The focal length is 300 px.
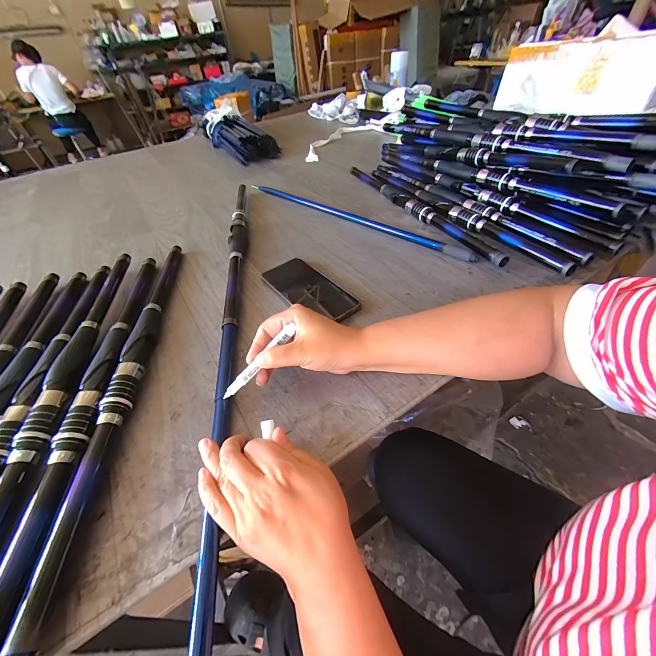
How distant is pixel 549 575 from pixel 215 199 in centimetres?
86.3

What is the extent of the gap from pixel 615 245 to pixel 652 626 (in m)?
0.44

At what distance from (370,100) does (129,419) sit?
1.47 metres

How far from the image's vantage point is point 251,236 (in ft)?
1.93

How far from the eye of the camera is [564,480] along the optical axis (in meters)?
0.92

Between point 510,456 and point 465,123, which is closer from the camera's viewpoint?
point 465,123

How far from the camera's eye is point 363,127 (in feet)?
3.77

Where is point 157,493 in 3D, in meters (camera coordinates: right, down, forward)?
(-0.150, 0.146, 0.263)

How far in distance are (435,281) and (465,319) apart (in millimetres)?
158

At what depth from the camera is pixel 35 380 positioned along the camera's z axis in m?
0.34

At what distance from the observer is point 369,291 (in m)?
0.43

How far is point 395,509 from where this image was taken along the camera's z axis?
445mm

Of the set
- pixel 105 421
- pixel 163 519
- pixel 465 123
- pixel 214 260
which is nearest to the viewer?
pixel 163 519

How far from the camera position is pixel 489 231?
49.9 cm

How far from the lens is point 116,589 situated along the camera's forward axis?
0.718ft

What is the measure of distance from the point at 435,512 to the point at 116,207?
96.1 centimetres

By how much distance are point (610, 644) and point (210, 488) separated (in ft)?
0.87

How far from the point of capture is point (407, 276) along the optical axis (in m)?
0.46

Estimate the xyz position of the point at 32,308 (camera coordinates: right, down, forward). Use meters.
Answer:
(-0.463, -0.030, 0.469)

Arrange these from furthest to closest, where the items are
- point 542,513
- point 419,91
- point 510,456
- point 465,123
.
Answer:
point 419,91 > point 510,456 > point 465,123 > point 542,513

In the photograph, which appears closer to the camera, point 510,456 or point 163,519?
point 163,519

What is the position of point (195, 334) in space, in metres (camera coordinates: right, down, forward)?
(-0.179, 0.009, 0.403)

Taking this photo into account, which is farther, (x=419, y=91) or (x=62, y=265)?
(x=419, y=91)
